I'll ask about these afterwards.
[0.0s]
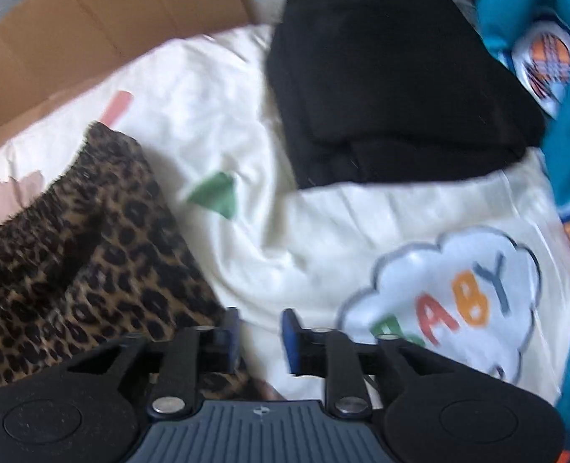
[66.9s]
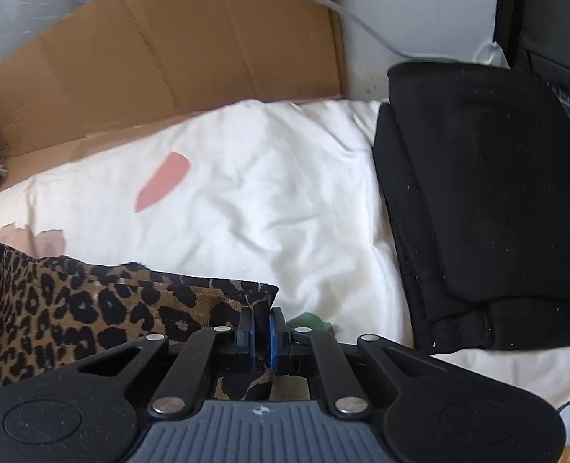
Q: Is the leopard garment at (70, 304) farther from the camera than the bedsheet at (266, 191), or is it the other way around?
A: The bedsheet.
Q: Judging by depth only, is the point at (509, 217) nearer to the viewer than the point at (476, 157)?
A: Yep.
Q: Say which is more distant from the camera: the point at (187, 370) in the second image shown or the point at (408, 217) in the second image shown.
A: The point at (408, 217) in the second image shown.
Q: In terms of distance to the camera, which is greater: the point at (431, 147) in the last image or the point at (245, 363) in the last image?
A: The point at (431, 147) in the last image.
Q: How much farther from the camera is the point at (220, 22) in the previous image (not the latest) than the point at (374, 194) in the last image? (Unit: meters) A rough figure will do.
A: 0.15 meters.
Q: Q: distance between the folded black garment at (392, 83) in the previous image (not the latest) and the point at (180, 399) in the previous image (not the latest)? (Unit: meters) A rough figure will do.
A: About 0.30 meters.
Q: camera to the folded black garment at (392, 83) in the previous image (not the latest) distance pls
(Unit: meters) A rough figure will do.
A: About 0.26 meters.
